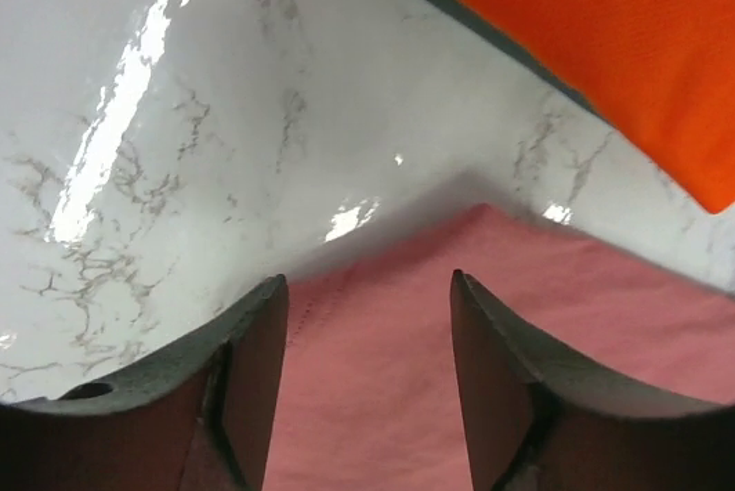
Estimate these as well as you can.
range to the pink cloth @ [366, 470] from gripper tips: 5 inches.
